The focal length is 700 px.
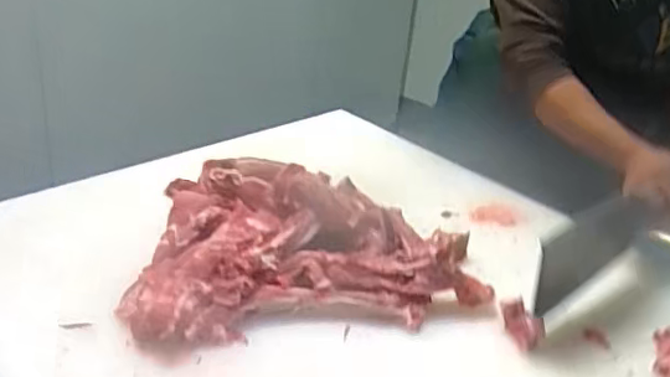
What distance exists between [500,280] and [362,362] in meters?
0.290

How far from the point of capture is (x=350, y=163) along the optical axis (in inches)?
45.62

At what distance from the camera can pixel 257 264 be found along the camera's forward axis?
754mm

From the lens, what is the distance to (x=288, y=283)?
0.768 m

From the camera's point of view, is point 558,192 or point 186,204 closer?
point 186,204

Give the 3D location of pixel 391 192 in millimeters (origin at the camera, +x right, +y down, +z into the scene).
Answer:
(92, 7, 1141)

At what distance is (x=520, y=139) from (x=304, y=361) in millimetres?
658

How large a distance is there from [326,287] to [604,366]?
30.7 cm

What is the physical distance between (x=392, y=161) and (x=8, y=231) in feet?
1.882

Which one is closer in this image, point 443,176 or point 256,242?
point 256,242

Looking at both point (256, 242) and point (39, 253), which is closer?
point (256, 242)

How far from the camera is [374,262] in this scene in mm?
784

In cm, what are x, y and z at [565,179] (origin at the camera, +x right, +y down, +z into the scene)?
(40.9, -1.7, 124.8)

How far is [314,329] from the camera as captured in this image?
76.2 cm

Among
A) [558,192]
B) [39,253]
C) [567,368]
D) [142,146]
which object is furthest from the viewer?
[558,192]

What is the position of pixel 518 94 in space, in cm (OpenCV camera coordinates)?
(29.3, -15.0, 112.5)

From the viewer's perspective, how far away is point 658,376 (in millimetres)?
735

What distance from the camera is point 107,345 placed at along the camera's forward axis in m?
0.698

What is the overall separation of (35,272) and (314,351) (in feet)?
1.165

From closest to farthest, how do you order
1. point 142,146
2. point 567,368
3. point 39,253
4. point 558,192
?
point 567,368, point 39,253, point 142,146, point 558,192

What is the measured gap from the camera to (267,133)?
3.781ft

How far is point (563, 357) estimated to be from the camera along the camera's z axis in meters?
0.751

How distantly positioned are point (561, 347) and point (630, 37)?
48.7 centimetres
